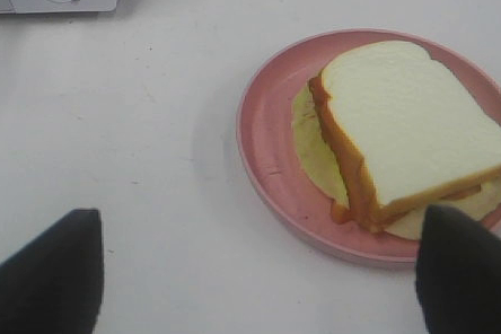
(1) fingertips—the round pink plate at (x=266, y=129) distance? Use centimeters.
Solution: 32.5 centimeters.
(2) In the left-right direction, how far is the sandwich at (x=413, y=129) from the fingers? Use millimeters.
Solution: Right 111 millimeters.
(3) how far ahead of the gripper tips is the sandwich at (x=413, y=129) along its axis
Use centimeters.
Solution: 25.2 centimeters.
